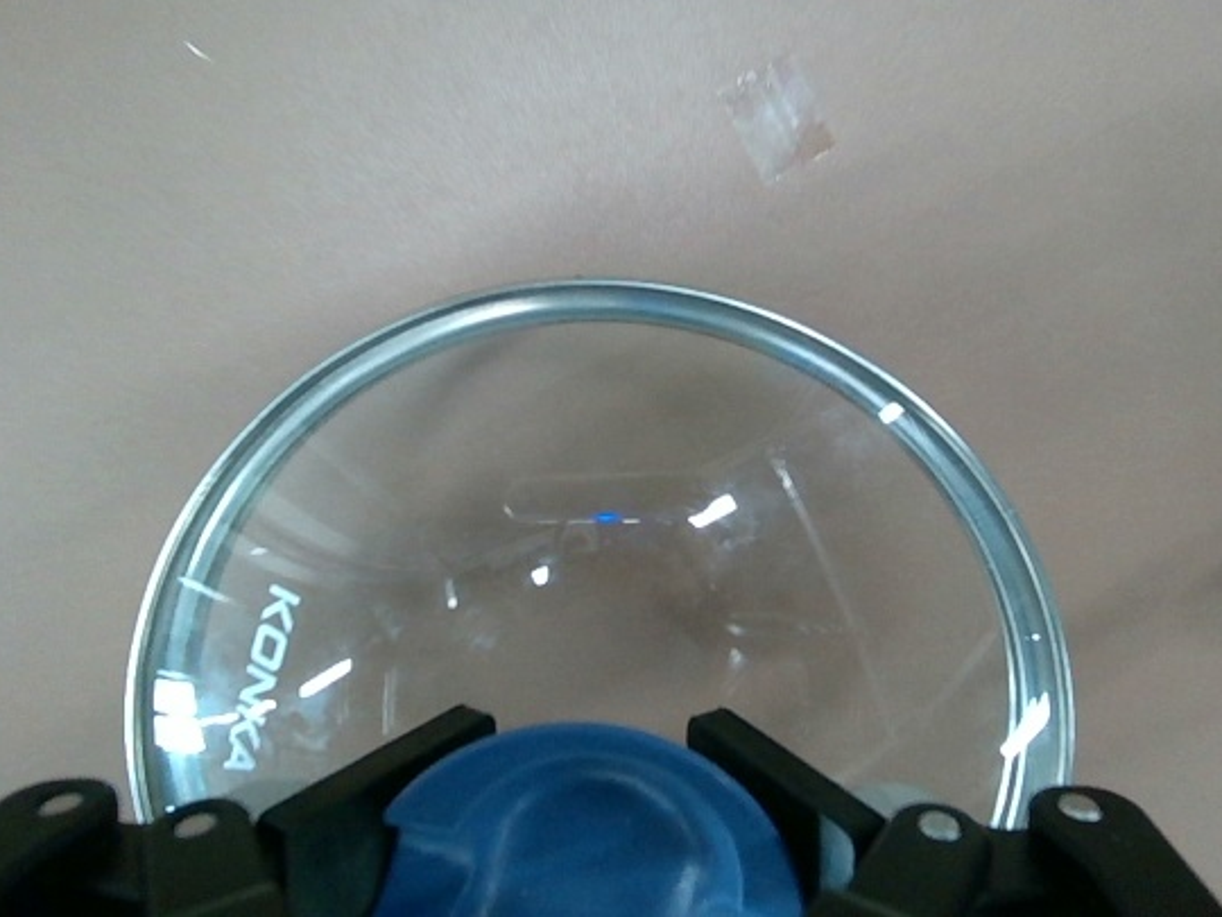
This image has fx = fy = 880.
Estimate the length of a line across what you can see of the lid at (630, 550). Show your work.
Actual size: about 16.2 cm
Edges: (168, 545), (1032, 556)
Apparent size = sqrt((1032 - 168)^2 + (556 - 545)^2) = 864 px
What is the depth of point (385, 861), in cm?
9.3
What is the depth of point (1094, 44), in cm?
25.4
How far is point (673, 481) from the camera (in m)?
0.26
